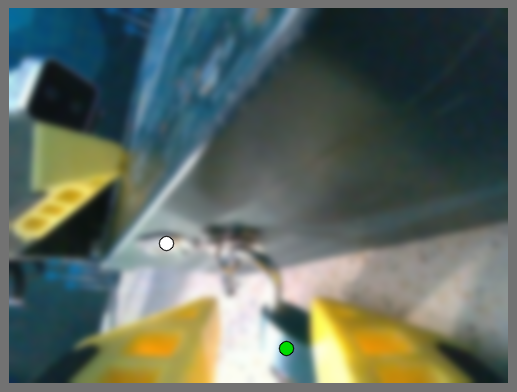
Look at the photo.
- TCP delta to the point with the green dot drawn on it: 0.3 inches right, 0.5 inches down and 0.1 inches back
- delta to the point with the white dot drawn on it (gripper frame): 1.1 inches left, 0.8 inches up and 0.2 inches forward
